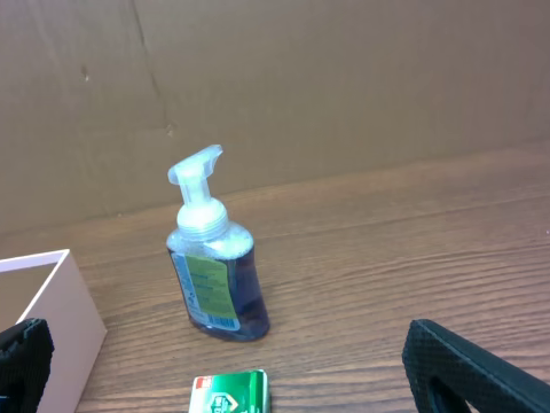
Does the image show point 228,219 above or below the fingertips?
Above
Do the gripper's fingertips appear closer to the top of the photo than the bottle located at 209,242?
Nope
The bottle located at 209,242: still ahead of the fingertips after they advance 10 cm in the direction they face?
Yep
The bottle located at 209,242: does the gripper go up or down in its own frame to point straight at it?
down
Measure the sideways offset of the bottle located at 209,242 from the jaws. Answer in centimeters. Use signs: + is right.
-1.2
